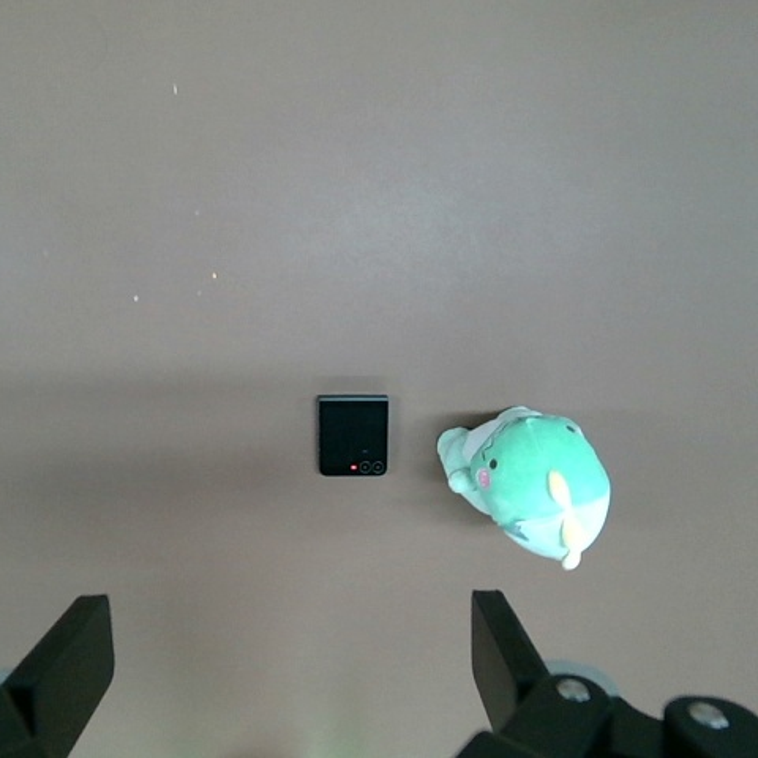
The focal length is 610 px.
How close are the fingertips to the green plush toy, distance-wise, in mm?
About 336 millimetres.
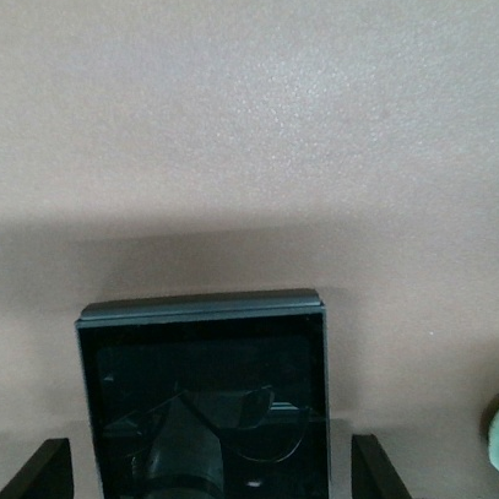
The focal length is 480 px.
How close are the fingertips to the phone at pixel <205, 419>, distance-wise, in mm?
About 29 millimetres.
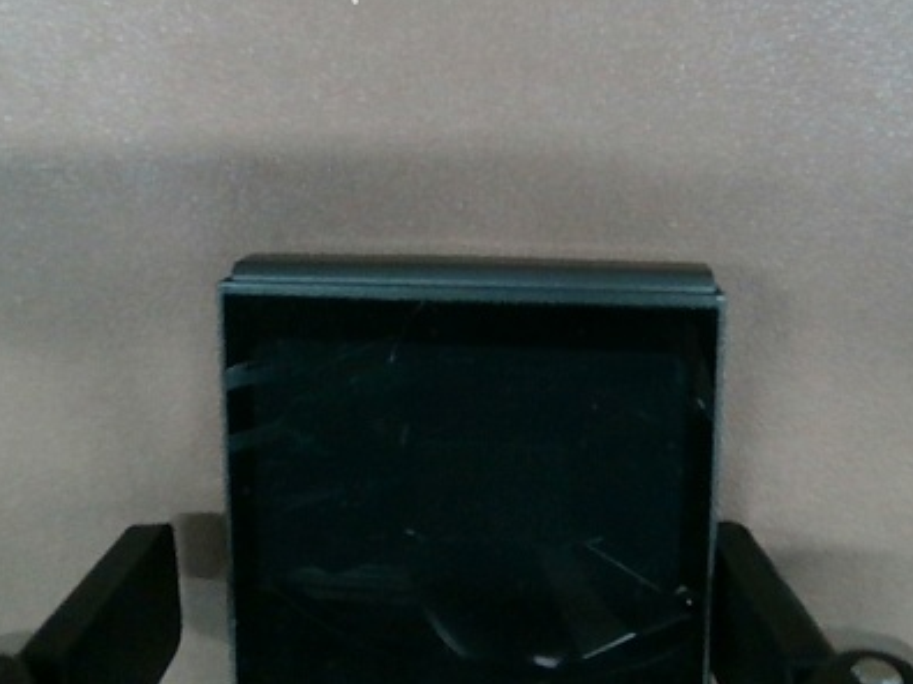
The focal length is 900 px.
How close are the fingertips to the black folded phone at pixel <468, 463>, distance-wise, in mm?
About 42 millimetres.
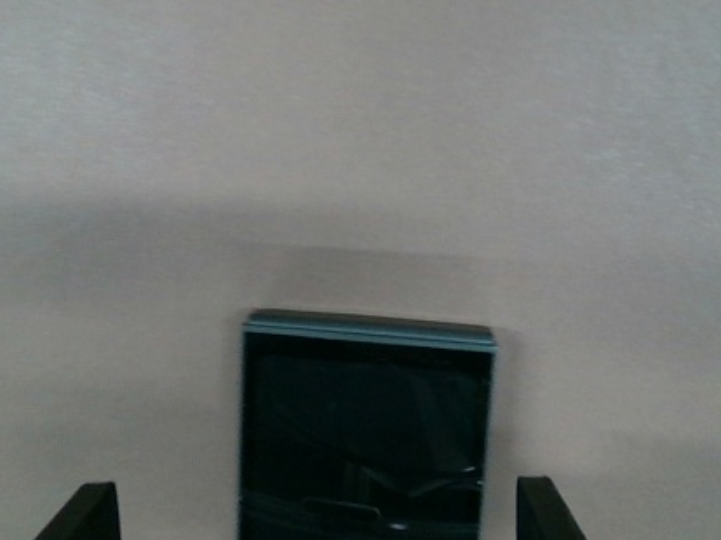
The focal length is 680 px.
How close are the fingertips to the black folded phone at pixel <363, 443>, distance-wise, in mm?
About 31 millimetres.
